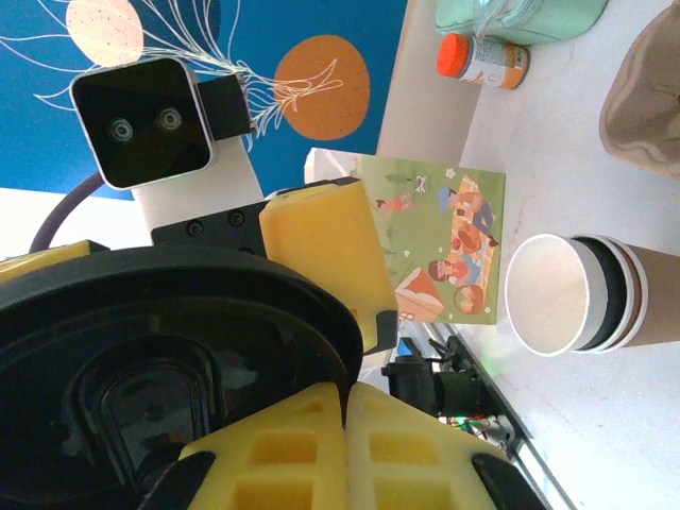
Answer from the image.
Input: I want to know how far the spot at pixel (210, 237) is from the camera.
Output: approximately 156 millimeters
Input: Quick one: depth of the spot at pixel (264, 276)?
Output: approximately 77 millimeters
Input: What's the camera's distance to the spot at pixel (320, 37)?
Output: approximately 642 millimeters
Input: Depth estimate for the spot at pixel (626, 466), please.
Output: approximately 366 millimeters
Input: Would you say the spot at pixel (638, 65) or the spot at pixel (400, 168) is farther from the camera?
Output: the spot at pixel (400, 168)
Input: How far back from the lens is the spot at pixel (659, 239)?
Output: approximately 354 millimeters
